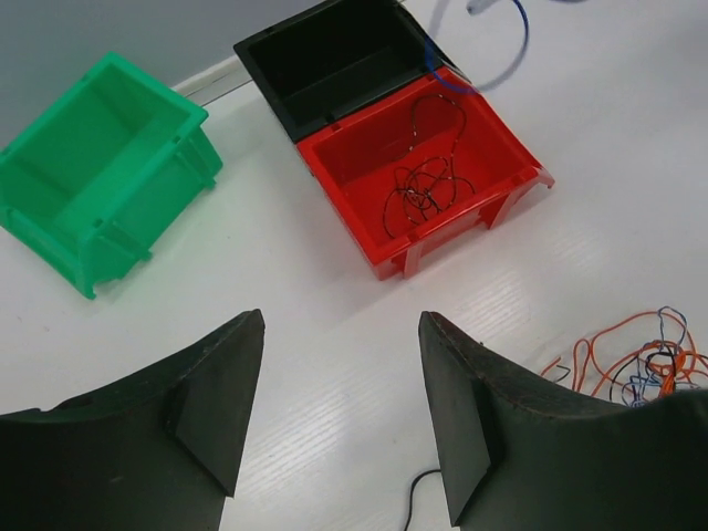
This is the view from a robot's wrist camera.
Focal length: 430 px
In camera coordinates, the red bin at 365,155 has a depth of 383 mm.
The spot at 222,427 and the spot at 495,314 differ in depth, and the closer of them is the spot at 222,427.
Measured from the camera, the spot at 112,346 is 375 mm away.
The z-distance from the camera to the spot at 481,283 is 371 mm.
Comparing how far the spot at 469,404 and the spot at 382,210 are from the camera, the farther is the spot at 382,210.
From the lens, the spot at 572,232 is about 380 mm away.
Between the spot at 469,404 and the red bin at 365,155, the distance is 327 mm.
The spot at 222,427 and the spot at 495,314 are 296 mm apart.
